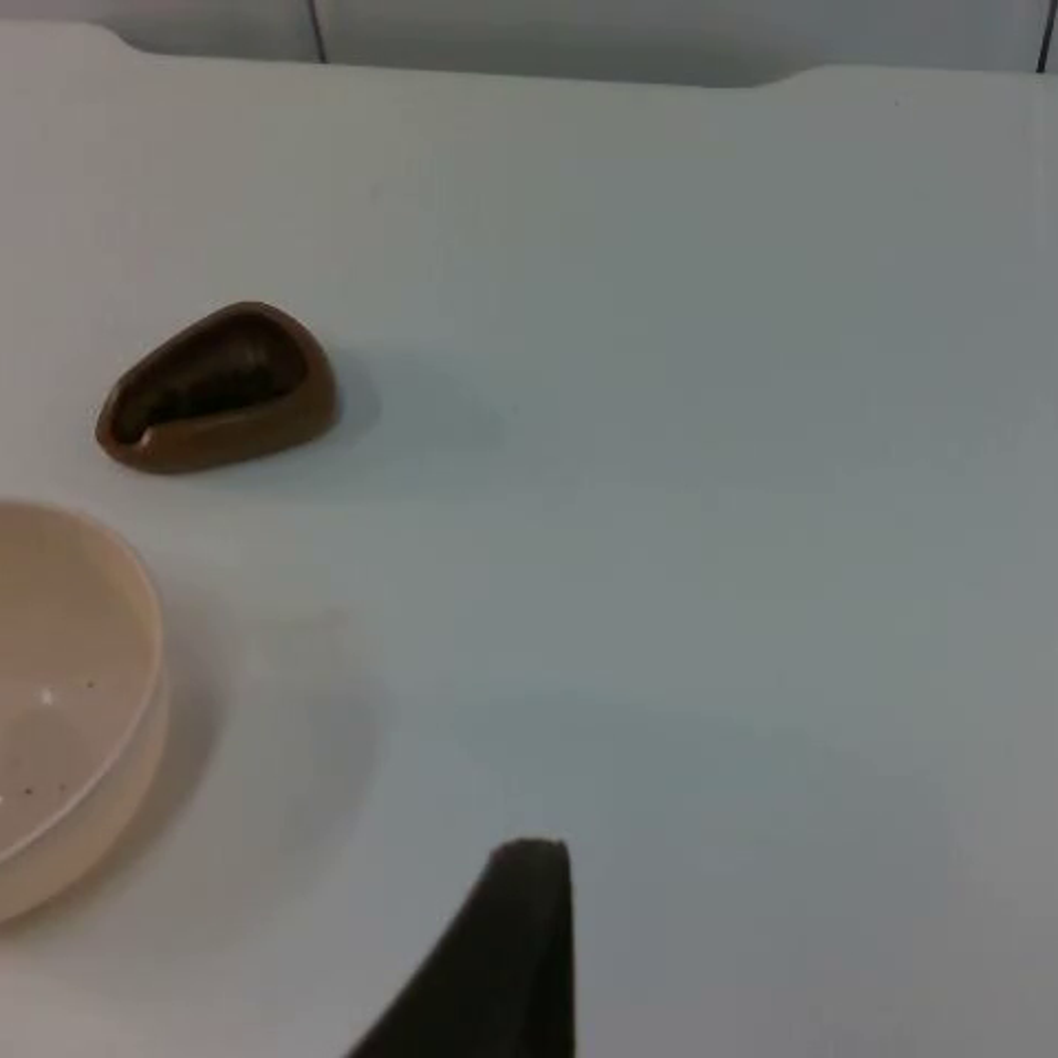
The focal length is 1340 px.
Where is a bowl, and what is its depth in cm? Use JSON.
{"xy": [45, 638], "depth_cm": 47.8}
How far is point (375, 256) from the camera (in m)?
0.632
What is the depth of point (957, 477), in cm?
52.6
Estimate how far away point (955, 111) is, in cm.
69.3
